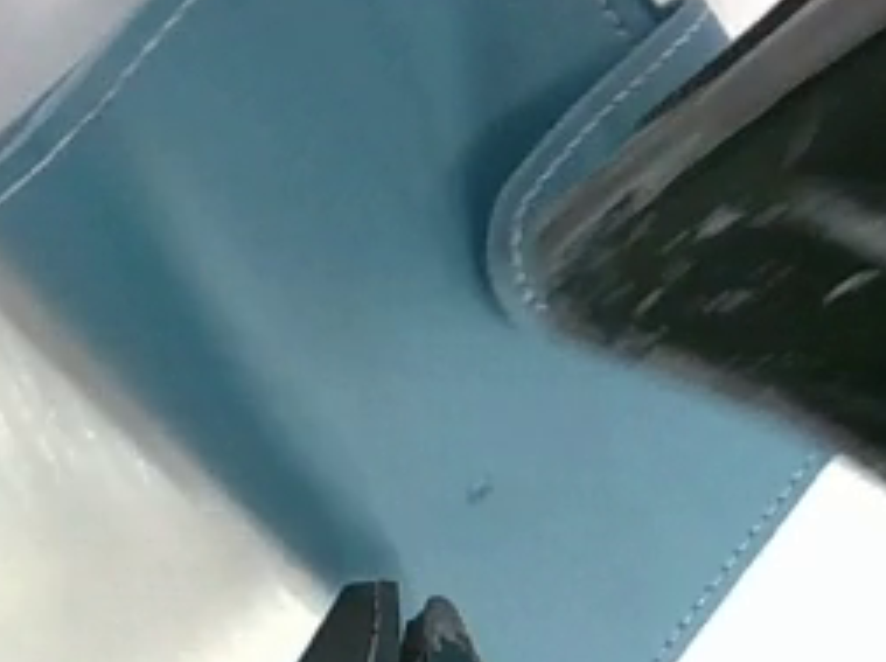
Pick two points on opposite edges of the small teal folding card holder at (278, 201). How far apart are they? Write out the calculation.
Physical span: about 8.1 cm
Opposite edges: (242, 503), (702, 7)
Apparent span = sqrt((702 - 242)^2 + (503 - 7)^2) = 676 px
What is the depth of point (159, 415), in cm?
14.9
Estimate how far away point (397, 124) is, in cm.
15.1
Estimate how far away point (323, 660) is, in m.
0.121
